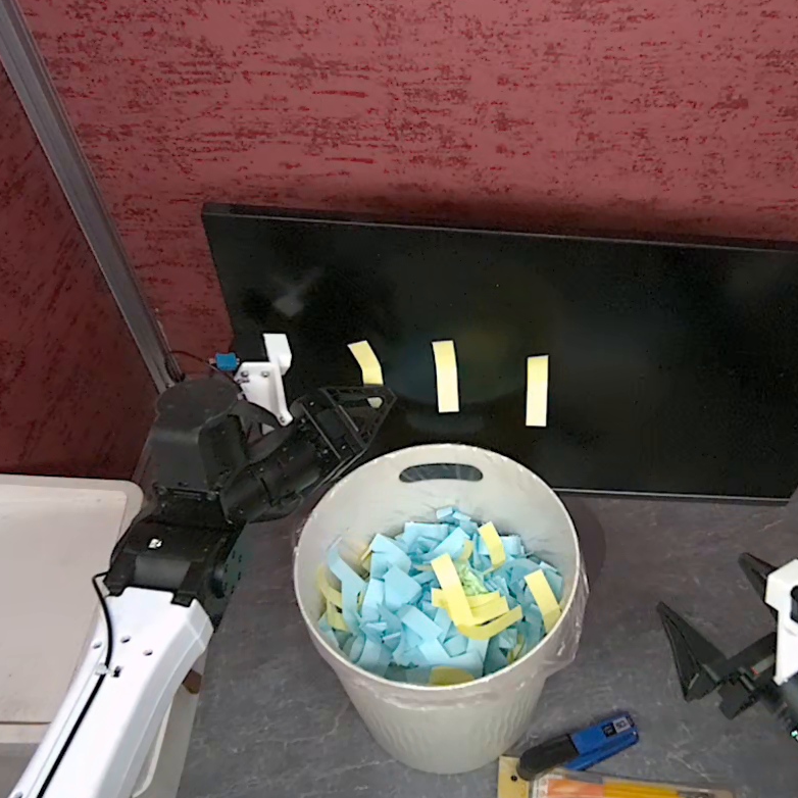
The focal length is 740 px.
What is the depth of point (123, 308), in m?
1.116
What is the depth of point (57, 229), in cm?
96.4
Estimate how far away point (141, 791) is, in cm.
75.3
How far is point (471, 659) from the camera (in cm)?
71.3
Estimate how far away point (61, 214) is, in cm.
97.1
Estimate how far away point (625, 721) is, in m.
0.841
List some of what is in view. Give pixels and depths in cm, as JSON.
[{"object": "pile of paper strips", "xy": [446, 597], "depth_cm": 71.5}, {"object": "blue and black stapler", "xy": [587, 747], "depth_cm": 86.6}]
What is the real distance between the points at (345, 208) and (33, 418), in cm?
47.9
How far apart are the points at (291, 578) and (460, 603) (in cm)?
16.2
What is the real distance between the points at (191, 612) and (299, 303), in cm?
32.6
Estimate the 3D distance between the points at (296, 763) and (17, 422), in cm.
51.9
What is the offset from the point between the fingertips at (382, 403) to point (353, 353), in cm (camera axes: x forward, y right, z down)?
-0.8, -2.6, -4.7
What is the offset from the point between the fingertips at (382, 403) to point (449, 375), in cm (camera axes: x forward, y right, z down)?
0.0, 6.5, -2.7
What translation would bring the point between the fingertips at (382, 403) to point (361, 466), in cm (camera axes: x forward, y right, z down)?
3.0, -2.5, 6.2
